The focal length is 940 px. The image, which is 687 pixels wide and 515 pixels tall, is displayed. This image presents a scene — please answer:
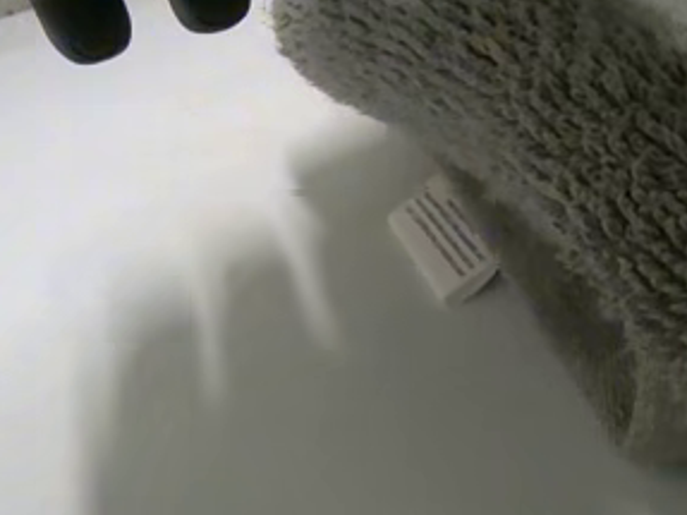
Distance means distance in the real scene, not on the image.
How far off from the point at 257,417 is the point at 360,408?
0.033m

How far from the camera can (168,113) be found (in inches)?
18.85

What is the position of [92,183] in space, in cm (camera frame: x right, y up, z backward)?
(-10.8, 3.2, -43.7)

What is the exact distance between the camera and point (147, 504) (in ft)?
0.940

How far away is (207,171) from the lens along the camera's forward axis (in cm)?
42.9

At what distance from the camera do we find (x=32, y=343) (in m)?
0.356

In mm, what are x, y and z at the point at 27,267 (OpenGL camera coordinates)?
(-122, -5, -395)

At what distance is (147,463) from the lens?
0.299 meters

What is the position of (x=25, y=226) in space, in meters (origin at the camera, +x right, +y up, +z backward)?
(-0.131, 0.012, -0.420)

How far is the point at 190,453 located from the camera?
0.298 metres

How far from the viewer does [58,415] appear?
0.324 m

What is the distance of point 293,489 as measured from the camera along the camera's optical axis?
0.913ft

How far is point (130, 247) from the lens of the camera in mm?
393
